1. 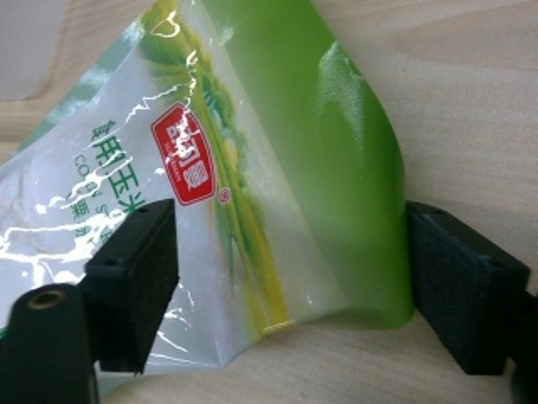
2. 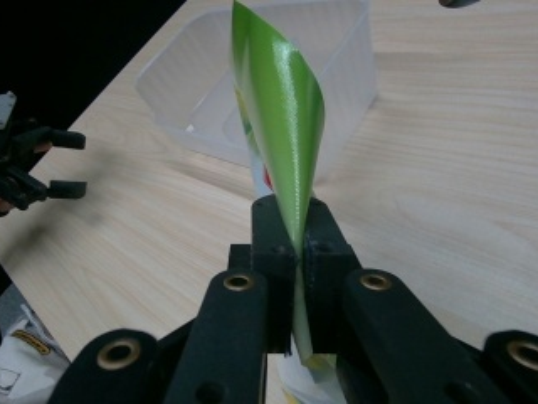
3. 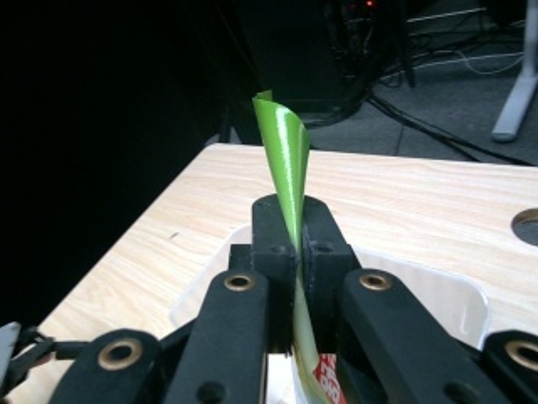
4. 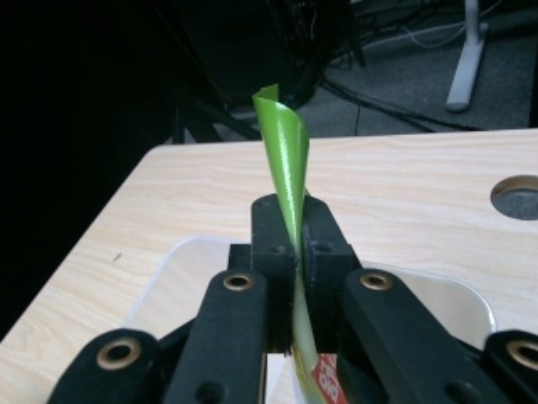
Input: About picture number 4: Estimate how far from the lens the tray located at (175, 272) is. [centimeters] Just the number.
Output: 30.9
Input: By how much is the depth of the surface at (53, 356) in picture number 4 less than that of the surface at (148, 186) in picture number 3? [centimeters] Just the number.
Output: 96.5
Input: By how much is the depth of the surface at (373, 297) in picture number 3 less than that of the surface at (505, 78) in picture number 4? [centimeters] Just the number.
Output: 129.8
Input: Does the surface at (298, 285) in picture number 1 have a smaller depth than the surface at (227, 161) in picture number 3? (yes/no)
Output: Yes.
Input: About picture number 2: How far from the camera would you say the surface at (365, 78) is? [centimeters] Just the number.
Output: 32.2
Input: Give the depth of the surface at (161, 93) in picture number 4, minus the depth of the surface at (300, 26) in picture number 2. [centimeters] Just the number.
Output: 113.9
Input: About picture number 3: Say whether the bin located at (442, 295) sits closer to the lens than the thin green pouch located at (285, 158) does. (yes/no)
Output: No.
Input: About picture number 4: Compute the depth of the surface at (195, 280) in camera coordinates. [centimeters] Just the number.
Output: 32.6
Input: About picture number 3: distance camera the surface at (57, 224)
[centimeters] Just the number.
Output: 111.1
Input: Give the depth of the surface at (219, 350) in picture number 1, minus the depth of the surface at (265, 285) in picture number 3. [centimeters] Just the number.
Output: 4.1
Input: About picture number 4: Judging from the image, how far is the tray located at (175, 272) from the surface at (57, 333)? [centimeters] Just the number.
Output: 23.8
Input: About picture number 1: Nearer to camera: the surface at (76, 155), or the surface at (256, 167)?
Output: surface at (256, 167)
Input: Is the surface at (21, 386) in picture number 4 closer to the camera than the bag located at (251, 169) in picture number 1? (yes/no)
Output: No.
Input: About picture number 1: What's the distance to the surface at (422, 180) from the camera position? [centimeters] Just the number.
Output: 11.1
